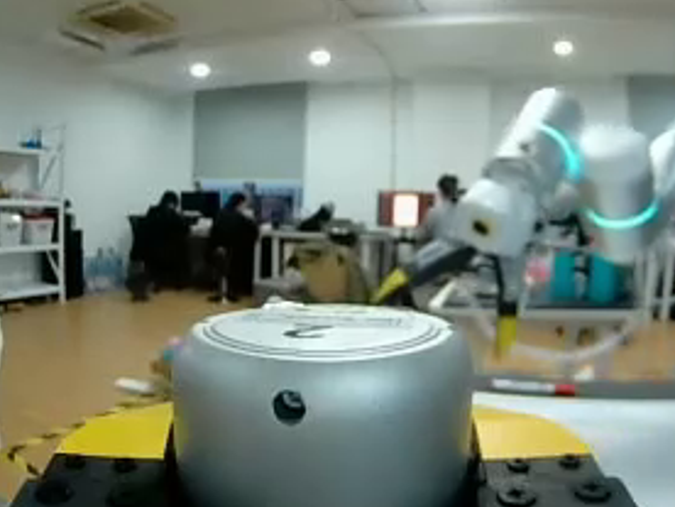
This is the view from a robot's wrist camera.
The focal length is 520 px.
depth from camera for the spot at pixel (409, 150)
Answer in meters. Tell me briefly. 5.02 m from the camera.
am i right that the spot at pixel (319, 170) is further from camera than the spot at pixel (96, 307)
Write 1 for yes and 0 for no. 1
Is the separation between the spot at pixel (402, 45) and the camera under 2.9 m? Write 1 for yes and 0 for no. 0
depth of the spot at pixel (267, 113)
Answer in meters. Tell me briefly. 5.43 m from the camera.
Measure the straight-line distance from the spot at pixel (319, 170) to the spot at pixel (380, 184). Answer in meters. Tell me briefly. About 0.67 m apart.
